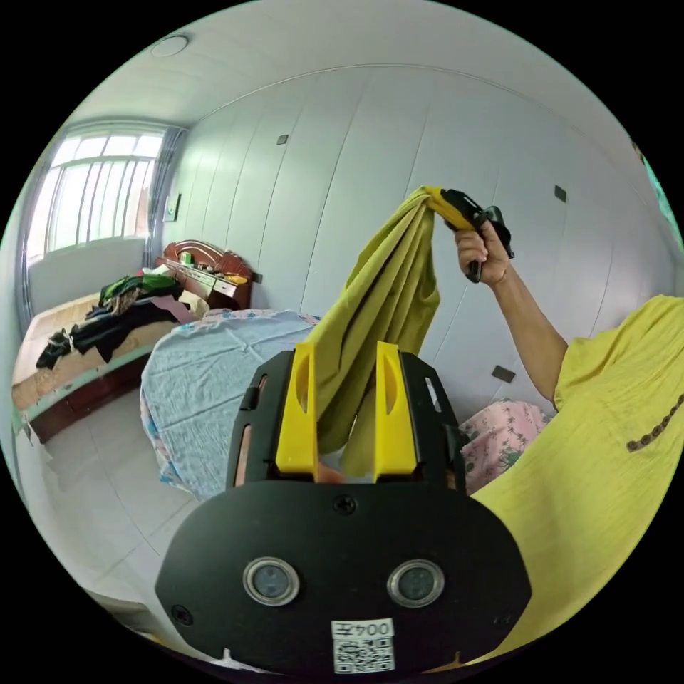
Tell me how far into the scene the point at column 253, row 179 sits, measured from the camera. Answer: 1.60 meters.
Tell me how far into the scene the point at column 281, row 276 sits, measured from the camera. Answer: 1.86 meters.
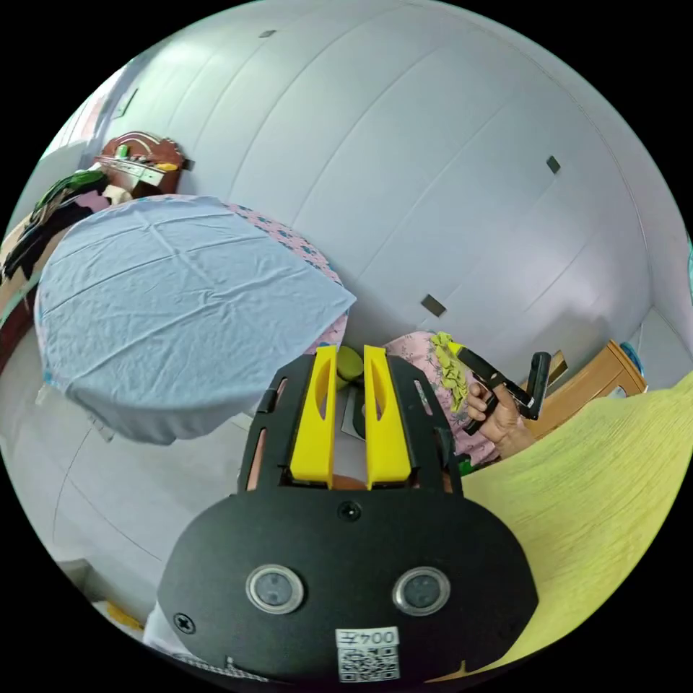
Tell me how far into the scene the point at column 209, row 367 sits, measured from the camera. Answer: 0.42 meters.
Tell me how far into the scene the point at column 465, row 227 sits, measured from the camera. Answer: 1.12 meters.
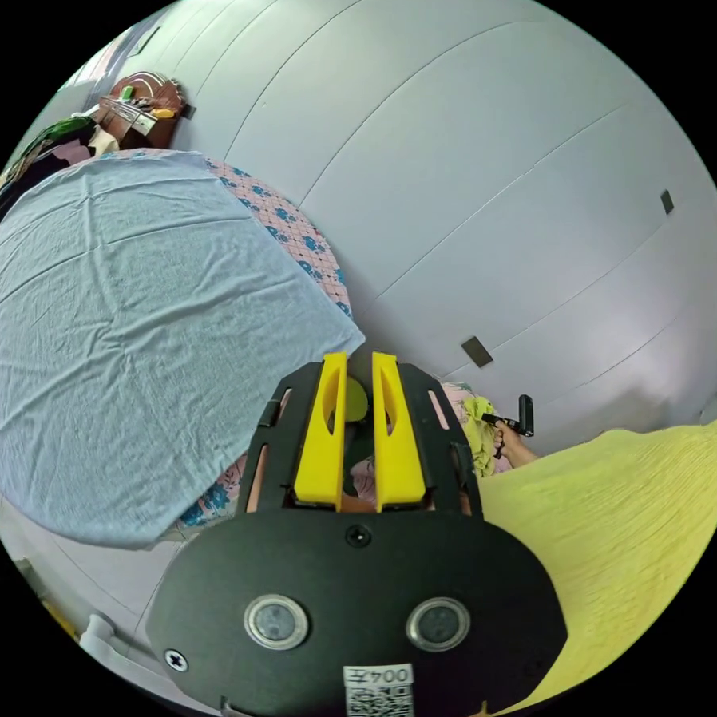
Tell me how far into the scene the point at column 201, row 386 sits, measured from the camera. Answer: 0.36 meters.
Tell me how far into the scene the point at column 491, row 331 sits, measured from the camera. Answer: 1.12 meters.
